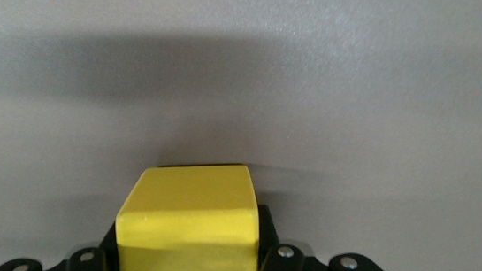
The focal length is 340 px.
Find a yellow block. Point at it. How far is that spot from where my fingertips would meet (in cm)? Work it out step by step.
Where the fingertips would meet: at (195, 221), depth ~ 16.4 cm
Yellow block: at (187, 221), depth ~ 11.6 cm
Ahead = object depth - fingertip depth = 11.6 - 16.4 = -4.8 cm
Right of the fingertips ~ 0.0 cm
Down from the fingertips ~ -1.7 cm
Straight-line distance = sqrt(ahead**2 + right**2 + down**2) = sqrt((-4.8)**2 + 0.0**2 + (-1.7)**2) = 5.1 cm
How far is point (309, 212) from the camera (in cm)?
16.5
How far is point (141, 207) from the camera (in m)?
0.12
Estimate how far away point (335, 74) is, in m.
0.16
